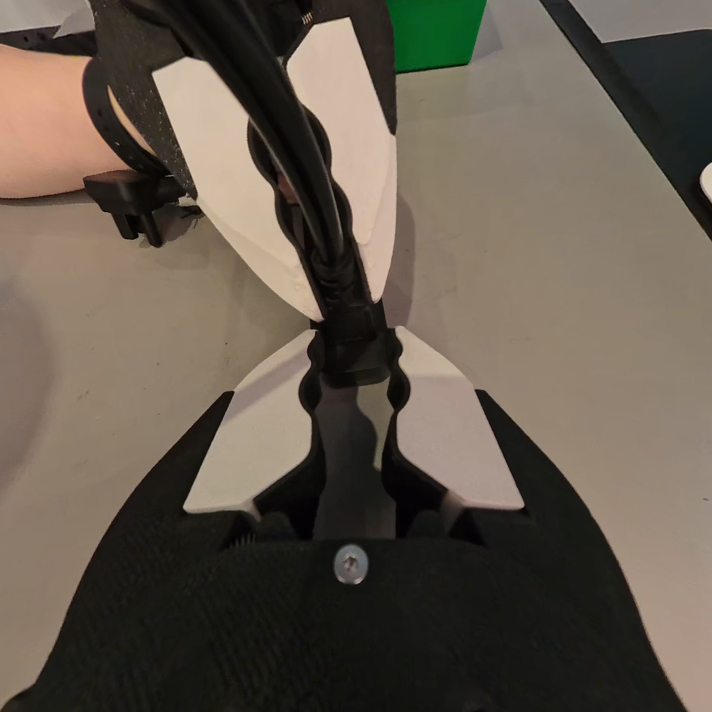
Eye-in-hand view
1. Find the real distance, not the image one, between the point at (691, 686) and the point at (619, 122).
Roughly 327mm.
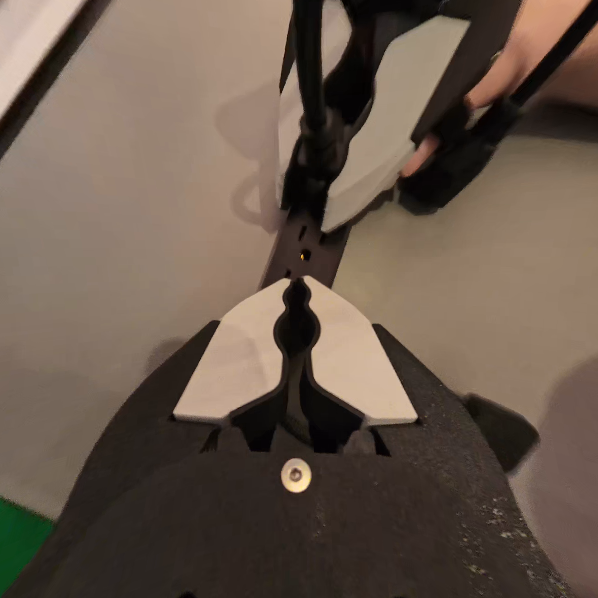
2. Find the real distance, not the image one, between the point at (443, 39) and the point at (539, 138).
Roughly 180mm.
